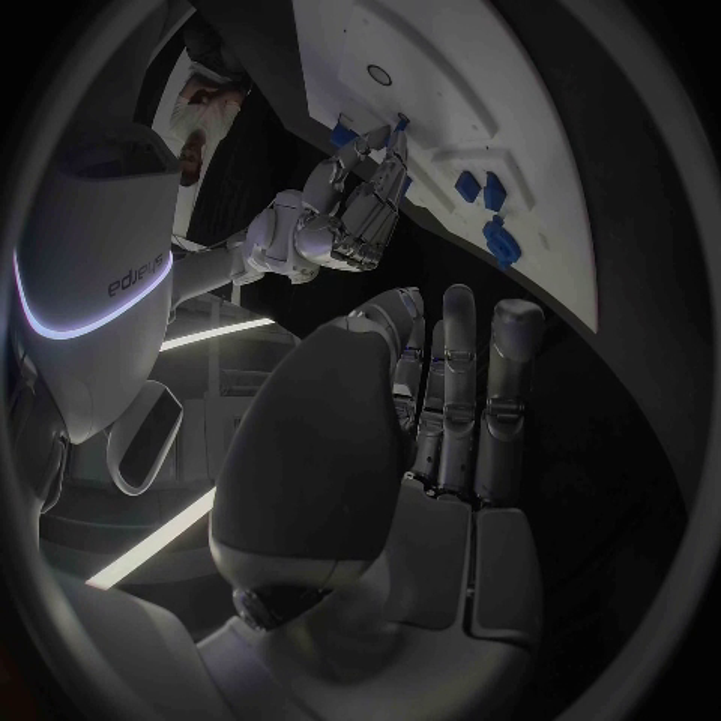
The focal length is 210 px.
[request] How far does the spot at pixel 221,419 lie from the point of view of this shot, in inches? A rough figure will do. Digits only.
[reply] 81
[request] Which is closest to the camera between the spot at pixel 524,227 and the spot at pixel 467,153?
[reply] spot at pixel 467,153
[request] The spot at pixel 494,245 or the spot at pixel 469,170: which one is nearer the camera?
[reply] spot at pixel 469,170
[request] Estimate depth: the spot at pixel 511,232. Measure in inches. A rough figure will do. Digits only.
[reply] 7
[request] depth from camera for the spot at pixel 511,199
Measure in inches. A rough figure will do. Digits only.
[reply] 5
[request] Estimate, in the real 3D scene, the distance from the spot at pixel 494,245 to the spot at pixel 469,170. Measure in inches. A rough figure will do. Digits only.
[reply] 4
